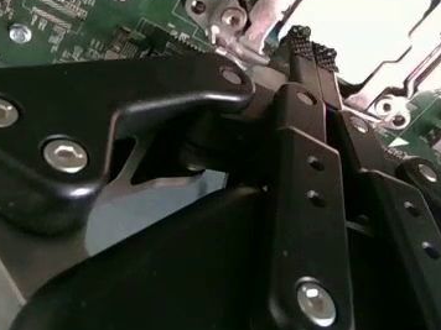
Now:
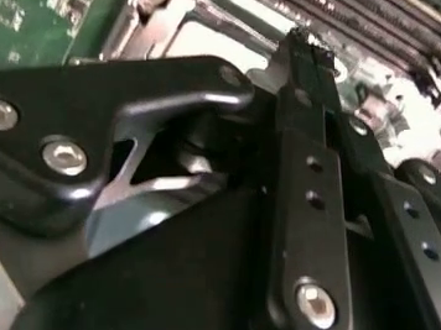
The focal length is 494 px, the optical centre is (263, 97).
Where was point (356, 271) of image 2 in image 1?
on the gripper
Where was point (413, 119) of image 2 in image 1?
out of view
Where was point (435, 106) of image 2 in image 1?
out of view
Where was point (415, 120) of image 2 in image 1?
out of view
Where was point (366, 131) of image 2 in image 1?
on the gripper
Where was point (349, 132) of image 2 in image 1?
on the gripper
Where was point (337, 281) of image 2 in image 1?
on the gripper
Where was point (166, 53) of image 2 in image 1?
out of view
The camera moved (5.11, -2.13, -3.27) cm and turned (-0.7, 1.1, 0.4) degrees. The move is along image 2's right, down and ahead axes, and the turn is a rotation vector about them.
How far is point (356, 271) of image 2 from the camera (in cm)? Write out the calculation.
Match in image 1: it moves with the camera, so can't triangulate
Estimated depth: about 8.1 cm
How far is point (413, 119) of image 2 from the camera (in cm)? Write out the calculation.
Match in image 1: out of view, so can't triangulate
Estimated depth: about 22.6 cm
